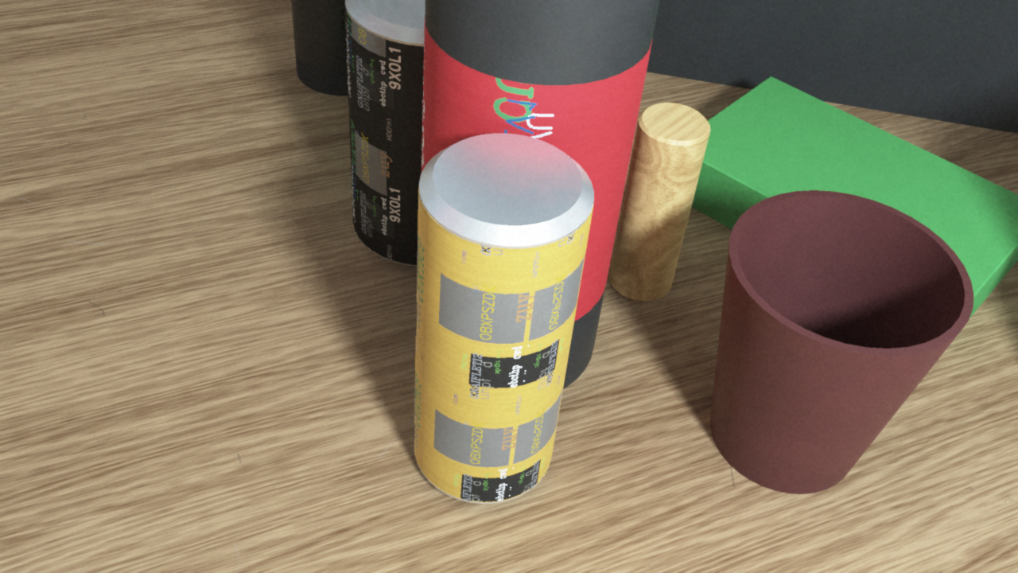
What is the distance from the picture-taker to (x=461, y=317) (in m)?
0.322

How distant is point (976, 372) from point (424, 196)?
11.01 inches

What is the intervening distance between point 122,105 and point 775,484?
1.253ft

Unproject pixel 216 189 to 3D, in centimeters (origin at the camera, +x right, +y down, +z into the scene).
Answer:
(-14.2, -4.7, 51.0)

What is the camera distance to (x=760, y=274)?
0.403m

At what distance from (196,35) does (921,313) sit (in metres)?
0.430

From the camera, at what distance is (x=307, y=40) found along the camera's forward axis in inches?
21.93

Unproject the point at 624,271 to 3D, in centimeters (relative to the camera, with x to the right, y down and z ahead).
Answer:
(5.1, -0.7, 46.6)

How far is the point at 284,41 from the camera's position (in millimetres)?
611

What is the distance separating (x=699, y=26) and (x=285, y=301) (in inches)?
11.31

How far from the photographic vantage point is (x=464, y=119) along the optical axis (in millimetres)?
341

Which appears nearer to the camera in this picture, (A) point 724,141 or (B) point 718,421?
(B) point 718,421

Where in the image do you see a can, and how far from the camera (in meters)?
(495,310), 0.316 meters

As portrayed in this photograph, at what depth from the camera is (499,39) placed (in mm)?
315

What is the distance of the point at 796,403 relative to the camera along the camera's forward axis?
1.181ft

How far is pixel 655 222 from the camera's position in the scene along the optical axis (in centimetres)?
44.1

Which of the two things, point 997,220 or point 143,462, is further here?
point 997,220

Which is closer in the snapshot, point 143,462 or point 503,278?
point 503,278
